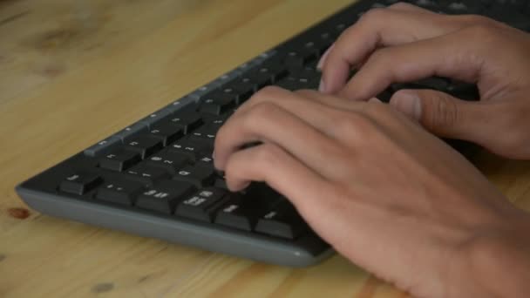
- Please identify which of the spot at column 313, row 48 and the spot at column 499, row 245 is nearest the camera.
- the spot at column 499, row 245
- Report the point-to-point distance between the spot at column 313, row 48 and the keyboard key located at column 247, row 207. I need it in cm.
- 20.1 cm
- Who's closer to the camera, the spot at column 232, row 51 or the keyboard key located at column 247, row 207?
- the keyboard key located at column 247, row 207
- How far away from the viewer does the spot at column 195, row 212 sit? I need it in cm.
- 63.2 cm
